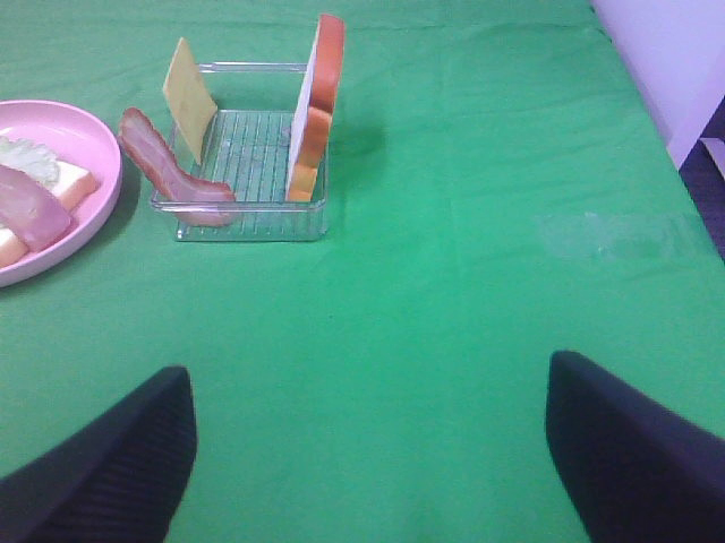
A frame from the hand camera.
> Is the bacon near (31, 212) less than 70 cm away from the gripper tips or not? (yes/no)
yes
